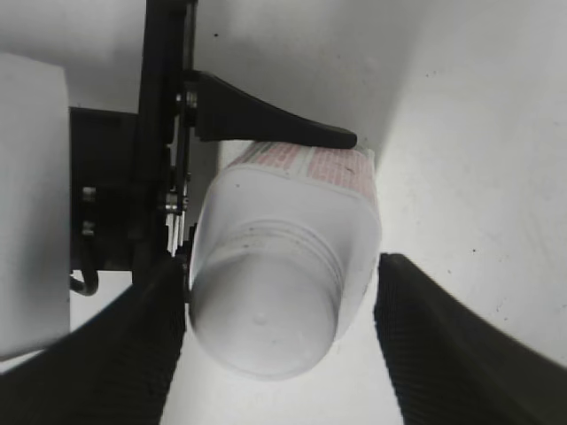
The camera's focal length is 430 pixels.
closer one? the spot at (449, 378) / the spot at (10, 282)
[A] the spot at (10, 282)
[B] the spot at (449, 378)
B
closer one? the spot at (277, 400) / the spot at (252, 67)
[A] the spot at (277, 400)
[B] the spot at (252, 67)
B
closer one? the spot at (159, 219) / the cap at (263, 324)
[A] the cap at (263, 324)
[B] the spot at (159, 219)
A
